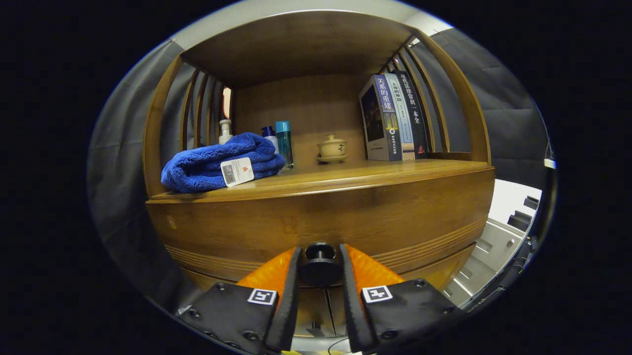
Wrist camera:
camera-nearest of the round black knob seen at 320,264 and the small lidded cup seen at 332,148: The round black knob.
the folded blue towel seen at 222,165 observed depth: 17 cm.
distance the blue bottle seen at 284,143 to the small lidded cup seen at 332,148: 13 cm.
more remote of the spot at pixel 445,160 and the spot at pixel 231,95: The spot at pixel 231,95.
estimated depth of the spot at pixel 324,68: 41 cm.
